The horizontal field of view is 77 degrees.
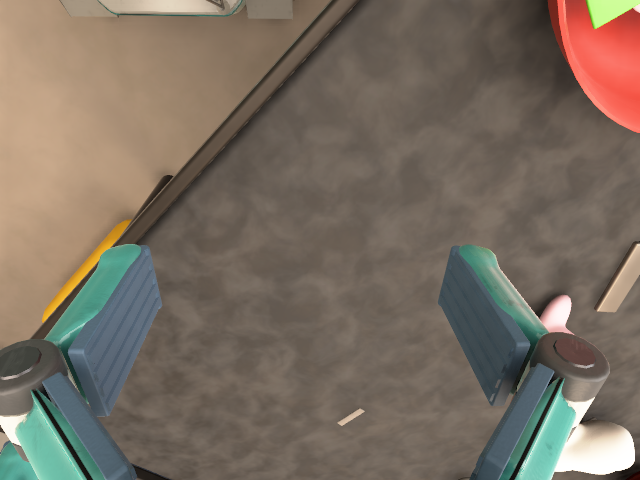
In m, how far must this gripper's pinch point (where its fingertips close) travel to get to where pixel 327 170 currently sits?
0.30

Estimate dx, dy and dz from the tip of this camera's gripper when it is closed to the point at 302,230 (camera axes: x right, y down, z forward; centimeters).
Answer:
(-1.4, -2.2, 32.2)

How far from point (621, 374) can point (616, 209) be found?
1.045ft

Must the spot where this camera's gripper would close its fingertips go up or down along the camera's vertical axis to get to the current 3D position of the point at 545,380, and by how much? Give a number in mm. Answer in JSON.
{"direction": "down", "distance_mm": 19}

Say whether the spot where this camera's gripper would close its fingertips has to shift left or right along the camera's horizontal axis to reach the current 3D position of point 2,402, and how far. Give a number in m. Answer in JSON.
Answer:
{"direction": "left", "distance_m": 0.057}

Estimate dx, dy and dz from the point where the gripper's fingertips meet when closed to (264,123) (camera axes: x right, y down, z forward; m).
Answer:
(-0.049, -0.125, 0.256)

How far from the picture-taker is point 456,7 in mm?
348

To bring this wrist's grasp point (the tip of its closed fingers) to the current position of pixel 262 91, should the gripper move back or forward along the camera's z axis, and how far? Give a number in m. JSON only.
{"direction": "forward", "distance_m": 0.224}

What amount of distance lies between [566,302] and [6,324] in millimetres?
1807

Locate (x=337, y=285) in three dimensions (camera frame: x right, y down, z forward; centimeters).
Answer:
(2.2, 5.7, 50.2)

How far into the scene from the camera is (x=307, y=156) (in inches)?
16.20

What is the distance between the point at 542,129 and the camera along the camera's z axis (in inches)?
16.14

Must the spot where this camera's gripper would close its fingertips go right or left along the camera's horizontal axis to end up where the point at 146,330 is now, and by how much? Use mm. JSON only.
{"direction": "left", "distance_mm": 48}

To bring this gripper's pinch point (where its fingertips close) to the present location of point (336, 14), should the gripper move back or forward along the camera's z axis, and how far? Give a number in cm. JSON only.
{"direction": "forward", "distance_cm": 19.5}

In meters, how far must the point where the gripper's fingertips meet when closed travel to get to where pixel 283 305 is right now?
0.39

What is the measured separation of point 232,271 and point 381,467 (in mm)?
499

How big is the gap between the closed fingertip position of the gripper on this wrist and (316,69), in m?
0.29

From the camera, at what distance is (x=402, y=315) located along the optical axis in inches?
21.05

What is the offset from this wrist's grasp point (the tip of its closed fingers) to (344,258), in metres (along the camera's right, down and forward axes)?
(0.035, 0.011, 0.345)

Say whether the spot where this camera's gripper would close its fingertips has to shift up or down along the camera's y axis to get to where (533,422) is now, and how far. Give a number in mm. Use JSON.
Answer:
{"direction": "down", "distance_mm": 24}
